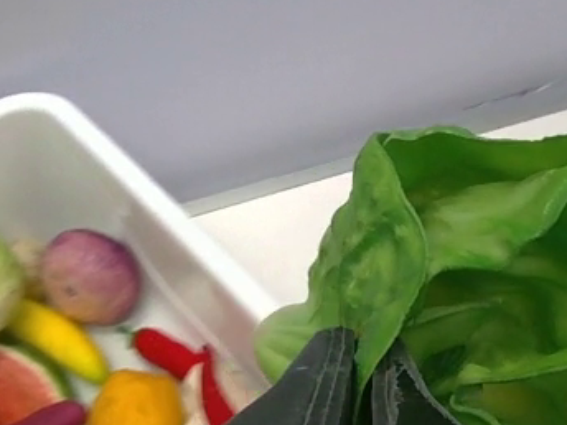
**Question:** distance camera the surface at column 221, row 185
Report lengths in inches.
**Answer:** 26.3 inches

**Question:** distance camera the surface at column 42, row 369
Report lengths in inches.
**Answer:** 20.4 inches

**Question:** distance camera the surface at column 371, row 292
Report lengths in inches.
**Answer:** 5.3 inches

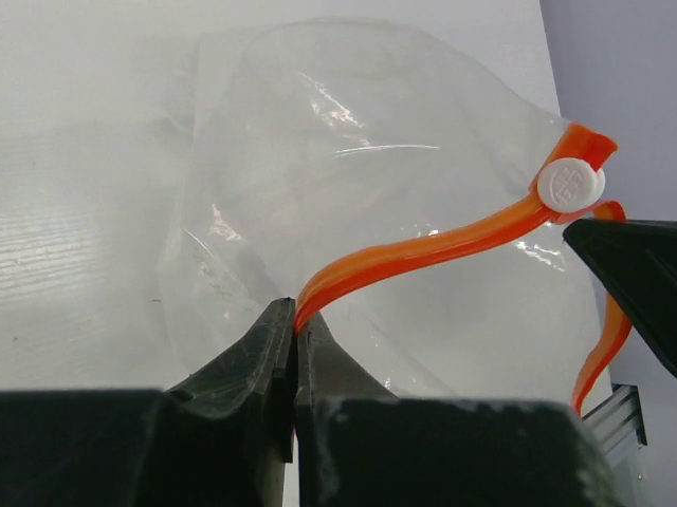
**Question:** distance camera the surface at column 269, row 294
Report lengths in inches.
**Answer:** 15.1 inches

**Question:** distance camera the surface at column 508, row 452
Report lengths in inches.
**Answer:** 1.2 inches

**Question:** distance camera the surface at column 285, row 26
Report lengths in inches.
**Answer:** 16.4 inches

